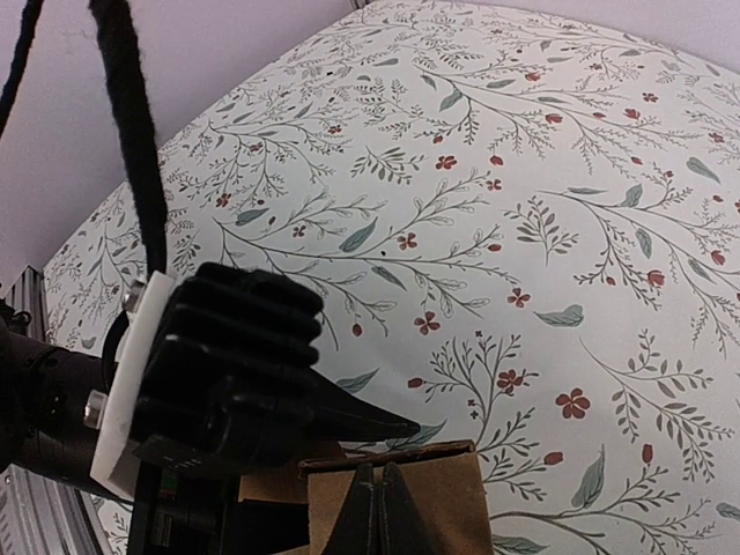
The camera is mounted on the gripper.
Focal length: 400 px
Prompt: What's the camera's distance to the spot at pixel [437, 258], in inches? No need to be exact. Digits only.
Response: 10

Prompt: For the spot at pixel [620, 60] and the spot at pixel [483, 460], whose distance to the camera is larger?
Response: spot at pixel [620, 60]

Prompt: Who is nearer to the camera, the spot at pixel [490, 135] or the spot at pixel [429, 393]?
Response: spot at pixel [429, 393]

